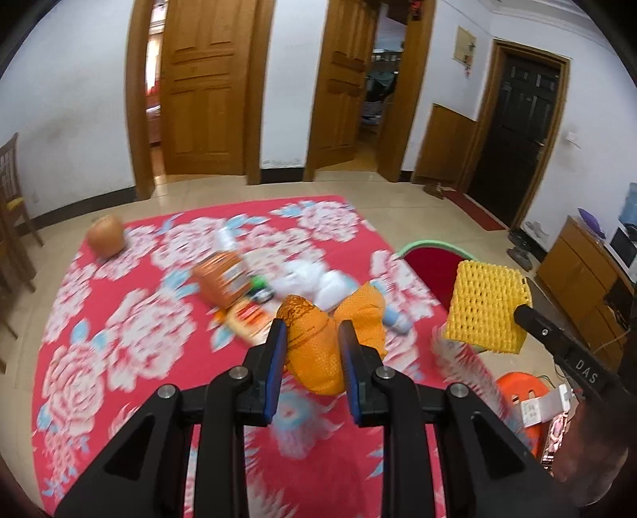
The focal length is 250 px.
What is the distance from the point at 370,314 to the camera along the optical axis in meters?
0.13

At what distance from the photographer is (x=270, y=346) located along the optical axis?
9.2cm

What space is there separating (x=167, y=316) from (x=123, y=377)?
9.1 centimetres

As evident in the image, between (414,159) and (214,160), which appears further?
(414,159)

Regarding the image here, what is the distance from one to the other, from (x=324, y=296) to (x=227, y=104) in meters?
1.90

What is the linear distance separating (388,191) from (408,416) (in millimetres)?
2181

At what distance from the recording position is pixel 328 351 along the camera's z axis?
0.368 ft

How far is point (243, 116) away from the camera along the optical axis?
157.2 centimetres

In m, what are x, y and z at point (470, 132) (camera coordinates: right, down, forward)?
(1.705, -1.439, 2.011)

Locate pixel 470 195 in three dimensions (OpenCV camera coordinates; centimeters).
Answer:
(187.5, -81.8, 244.5)

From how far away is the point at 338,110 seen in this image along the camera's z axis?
1.96 m

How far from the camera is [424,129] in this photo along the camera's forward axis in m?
1.93

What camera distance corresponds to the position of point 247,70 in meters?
1.32

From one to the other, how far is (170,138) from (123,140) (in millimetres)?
543

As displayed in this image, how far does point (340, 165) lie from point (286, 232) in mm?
2261

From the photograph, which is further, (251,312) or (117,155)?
(117,155)

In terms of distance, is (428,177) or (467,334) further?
(428,177)

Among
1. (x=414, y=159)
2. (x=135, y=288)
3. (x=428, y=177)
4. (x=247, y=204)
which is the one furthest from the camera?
(x=428, y=177)

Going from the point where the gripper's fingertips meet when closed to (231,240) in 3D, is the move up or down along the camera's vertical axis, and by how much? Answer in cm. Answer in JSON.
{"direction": "up", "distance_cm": 6.5}

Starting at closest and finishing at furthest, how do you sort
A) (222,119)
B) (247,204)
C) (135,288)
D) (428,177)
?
(135,288)
(247,204)
(222,119)
(428,177)

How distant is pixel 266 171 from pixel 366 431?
6.075 ft

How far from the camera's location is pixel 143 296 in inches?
9.93

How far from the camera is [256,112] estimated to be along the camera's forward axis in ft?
4.73

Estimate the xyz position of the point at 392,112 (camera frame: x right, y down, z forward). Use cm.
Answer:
(74.0, -145.0, 193.8)

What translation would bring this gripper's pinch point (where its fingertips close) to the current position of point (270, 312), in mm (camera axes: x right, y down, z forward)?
(-50, 19, 136)

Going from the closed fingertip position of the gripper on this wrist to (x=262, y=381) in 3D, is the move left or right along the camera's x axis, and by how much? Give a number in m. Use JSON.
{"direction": "left", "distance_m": 0.017}

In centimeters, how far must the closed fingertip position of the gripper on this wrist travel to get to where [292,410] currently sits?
11.1
